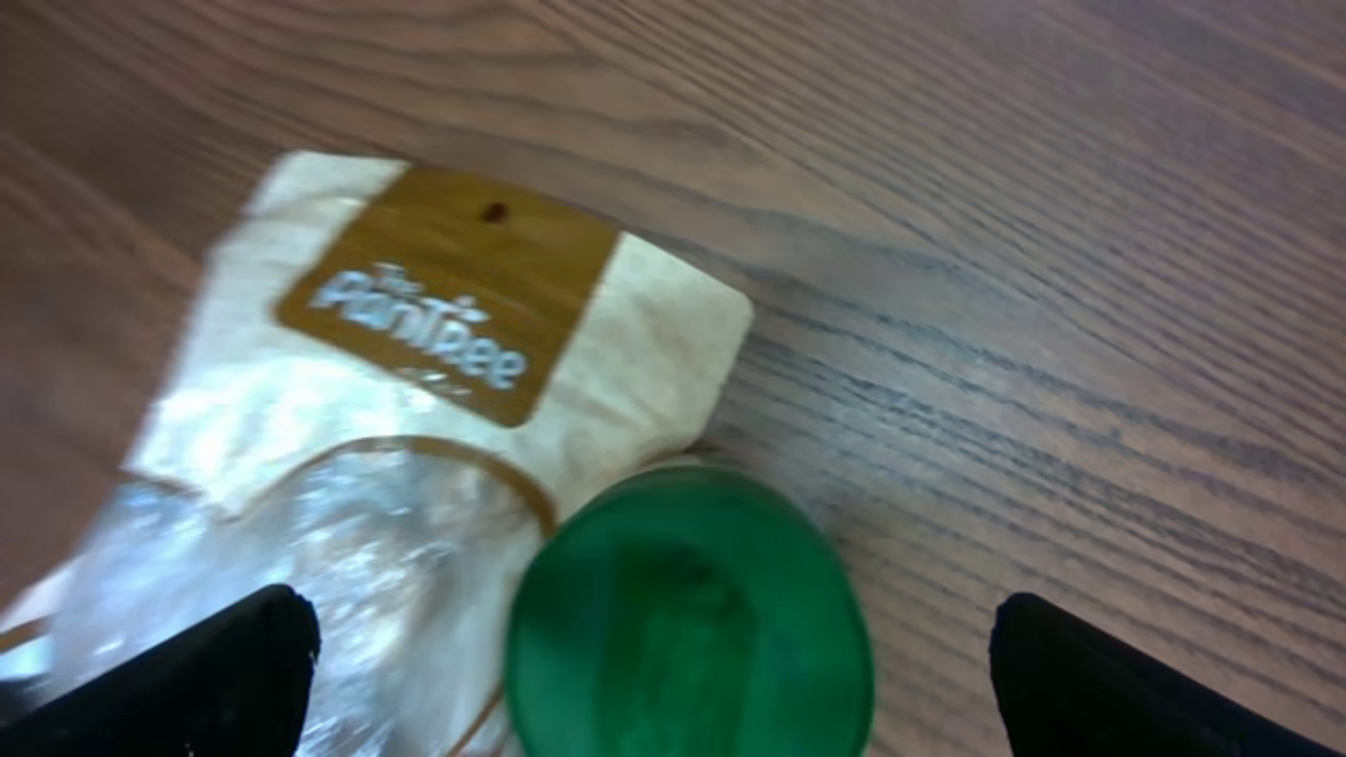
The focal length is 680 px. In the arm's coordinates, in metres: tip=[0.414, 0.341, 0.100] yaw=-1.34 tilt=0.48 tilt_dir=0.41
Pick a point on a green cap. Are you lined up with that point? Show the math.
Green cap: pixel (688, 640)
Spot straight below the gripper: (679, 585)
Gap right in the image ~ 0.002 m
Gap up in the image ~ -0.010 m
Image right, in the arm's axes = (cos(yaw), sin(yaw)) = (cos(-1.34), sin(-1.34)) = (0.229, -0.973)
Image up, in the arm's axes = (-sin(yaw), cos(yaw)) = (0.973, 0.229)
Move = gap right * image right + gap up * image up = 0.002 * (0.229, -0.973) + (-0.010) * (0.973, 0.229) = (-0.009, -0.004) m
Goal = tip + move = (0.414, 0.341) + (-0.009, -0.004) = (0.405, 0.337) m
Length of the move = sqrt((-0.009)**2 + (-0.004)**2) = 0.010 m
Lined up (within 0.02 m)? 0.010 < 0.02, so yes
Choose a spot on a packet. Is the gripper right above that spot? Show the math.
Packet: pixel (455, 350)
Spot straight below the gripper: (679, 585)
Gap right in the image ~ -0.061 m
Gap up in the image ~ 0.044 m
Image right, in the arm's axes = (cos(yaw), sin(yaw)) = (cos(-1.34), sin(-1.34)) = (0.229, -0.973)
Image up, in the arm's axes = (-sin(yaw), cos(yaw)) = (0.973, 0.229)
Move = gap right * image right + gap up * image up = -0.061 * (0.229, -0.973) + 0.044 * (0.973, 0.229) = (0.029, 0.069) m
Goal = tip + move = (0.414, 0.341) + (0.029, 0.069) = (0.443, 0.410) m
Length of the move = sqrt(0.029**2 + 0.069**2) = 0.075 m
Lined up (within 0.02 m)? 0.075 >= 0.02, so no
